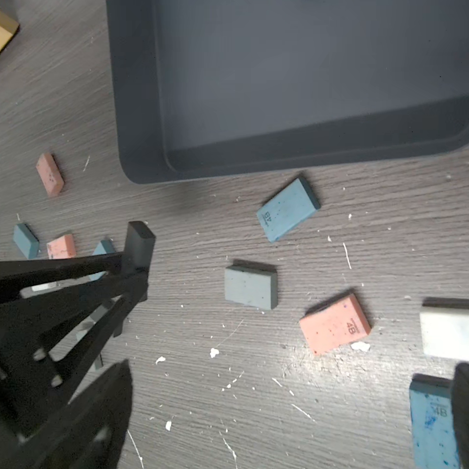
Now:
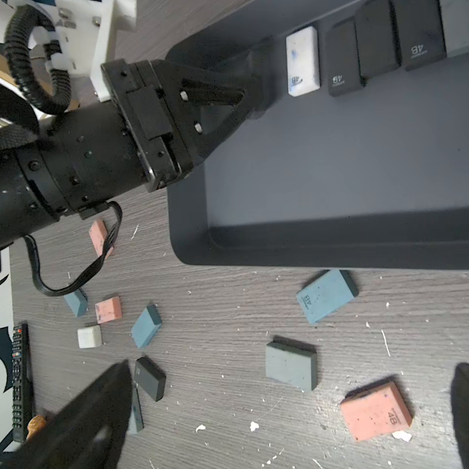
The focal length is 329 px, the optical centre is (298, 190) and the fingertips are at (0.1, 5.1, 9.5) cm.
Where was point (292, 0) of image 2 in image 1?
out of view
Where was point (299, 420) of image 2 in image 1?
[260, 342]
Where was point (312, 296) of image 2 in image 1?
[272, 213]
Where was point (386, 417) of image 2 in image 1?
[344, 328]
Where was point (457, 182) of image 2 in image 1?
[424, 75]
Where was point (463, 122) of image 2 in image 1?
[436, 9]
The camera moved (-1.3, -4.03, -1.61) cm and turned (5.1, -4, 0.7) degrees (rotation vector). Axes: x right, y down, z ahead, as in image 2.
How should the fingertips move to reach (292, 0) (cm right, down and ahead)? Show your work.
Match in image 1: out of view, so can't triangulate
Depth by eye ≈ 24.5 cm
Right of the camera ≈ -0.4 cm
Down from the camera ≈ -13.2 cm
Offset = (right, down, depth) - fingertips = (-0.4, -13.2, 24.5) - (0.1, 5.1, 9.5) = (-0.5, -18.3, 15.0) cm
If I closed now, would that point be between the fingertips? no
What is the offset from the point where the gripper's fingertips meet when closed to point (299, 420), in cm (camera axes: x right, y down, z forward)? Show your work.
Match in image 1: (260, 342)
Lens distortion: small, but non-square pixels can throw off triangulation
Depth by eye ≈ 27.3 cm
Right of the camera ≈ 0.2 cm
Down from the camera ≈ 17.8 cm
Offset = (right, down, depth) - fingertips = (0.2, 17.8, 27.3) - (0.1, 5.1, 9.5) = (0.1, 12.7, 17.8) cm
If I closed now, would that point be between the fingertips? no
